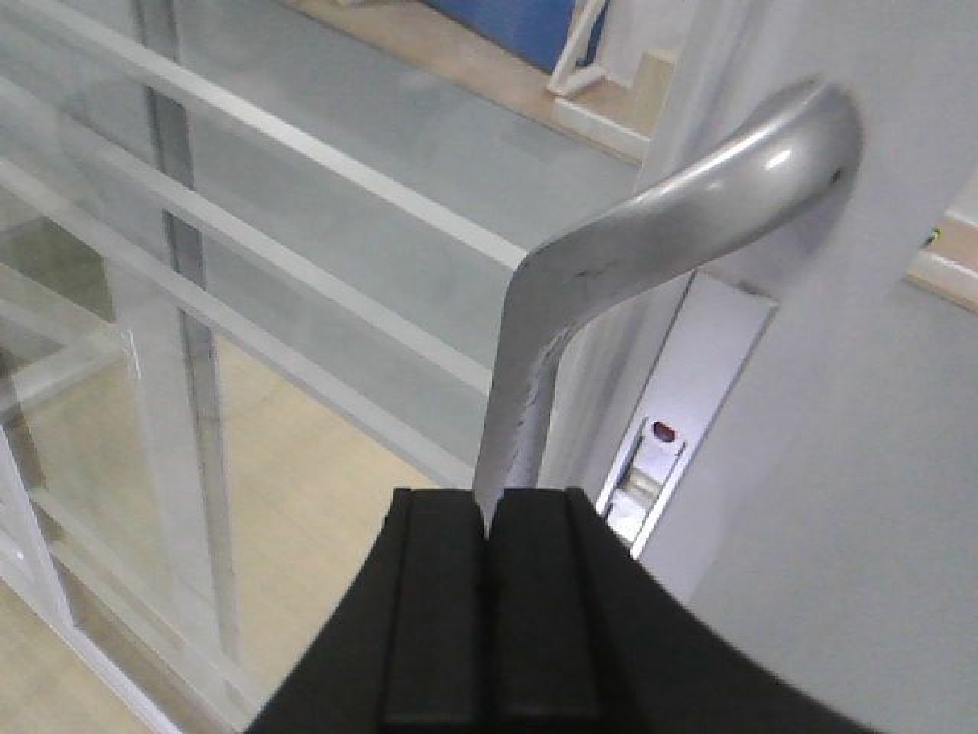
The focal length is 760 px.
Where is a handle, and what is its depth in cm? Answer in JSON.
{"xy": [656, 198], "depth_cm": 19.9}
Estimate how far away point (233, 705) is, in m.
0.886
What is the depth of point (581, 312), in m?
0.231
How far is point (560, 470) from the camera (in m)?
0.308
